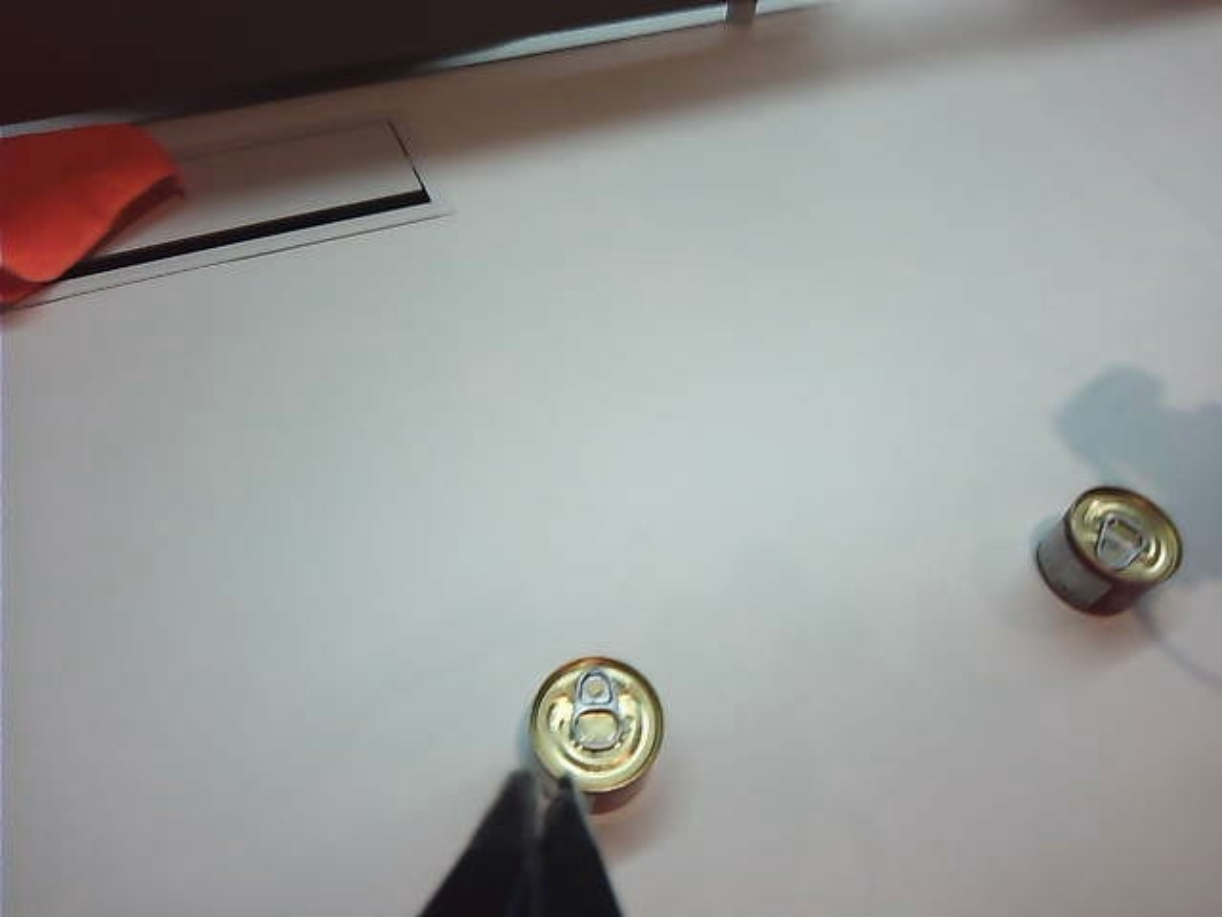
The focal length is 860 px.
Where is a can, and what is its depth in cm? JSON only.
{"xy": [1114, 545], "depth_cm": 42.5}
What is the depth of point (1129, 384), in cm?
53.9
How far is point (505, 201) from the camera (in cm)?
59.0
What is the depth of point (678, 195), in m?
0.61
